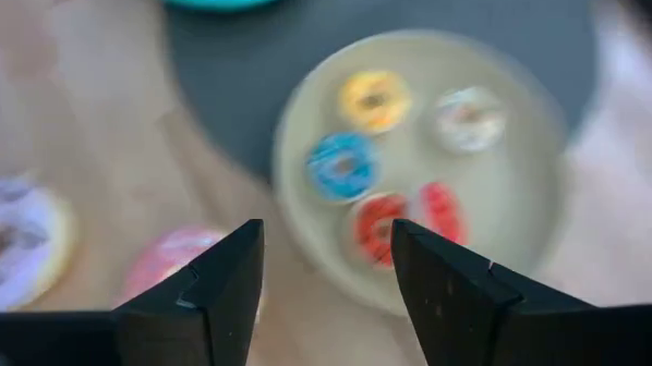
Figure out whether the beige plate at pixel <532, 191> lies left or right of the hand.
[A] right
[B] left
A
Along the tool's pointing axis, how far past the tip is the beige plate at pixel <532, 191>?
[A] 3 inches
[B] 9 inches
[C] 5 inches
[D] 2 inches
C
